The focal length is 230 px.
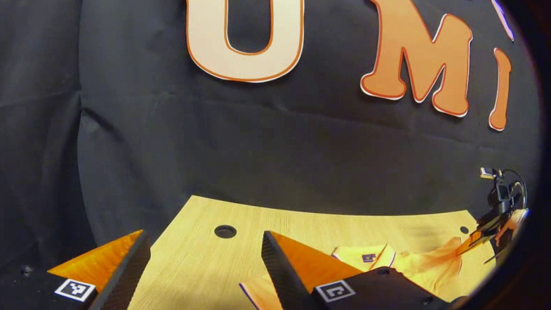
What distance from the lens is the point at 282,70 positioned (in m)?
0.499

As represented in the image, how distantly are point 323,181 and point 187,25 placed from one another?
61.4 cm

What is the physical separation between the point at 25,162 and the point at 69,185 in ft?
0.592

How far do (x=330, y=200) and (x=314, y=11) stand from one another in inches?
22.82

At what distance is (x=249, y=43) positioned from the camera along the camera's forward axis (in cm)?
47.7

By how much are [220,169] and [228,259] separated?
0.968 ft

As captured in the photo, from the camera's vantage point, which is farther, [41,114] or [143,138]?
[143,138]

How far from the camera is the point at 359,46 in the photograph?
1.459 ft

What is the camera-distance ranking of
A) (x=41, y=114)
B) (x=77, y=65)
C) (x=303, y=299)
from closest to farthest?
(x=303, y=299) < (x=41, y=114) < (x=77, y=65)

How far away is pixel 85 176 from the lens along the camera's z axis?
1.605 ft

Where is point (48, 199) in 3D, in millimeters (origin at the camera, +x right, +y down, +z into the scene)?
(-567, 155, 346)

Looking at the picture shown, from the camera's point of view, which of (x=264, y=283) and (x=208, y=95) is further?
(x=208, y=95)

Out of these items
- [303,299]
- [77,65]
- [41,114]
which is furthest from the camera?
[77,65]

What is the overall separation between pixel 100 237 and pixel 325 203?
76.7 cm

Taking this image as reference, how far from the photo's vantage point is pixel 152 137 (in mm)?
561

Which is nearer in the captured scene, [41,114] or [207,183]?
[41,114]

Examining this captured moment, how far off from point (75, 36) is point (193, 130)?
47.9cm

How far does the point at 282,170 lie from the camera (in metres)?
0.633

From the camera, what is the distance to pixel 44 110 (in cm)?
31.2

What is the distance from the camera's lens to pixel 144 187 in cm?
60.0

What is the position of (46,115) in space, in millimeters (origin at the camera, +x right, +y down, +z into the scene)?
(-541, -102, 322)

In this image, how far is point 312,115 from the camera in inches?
21.72

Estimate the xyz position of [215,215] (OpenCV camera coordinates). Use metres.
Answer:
(-0.165, 0.201, 0.613)
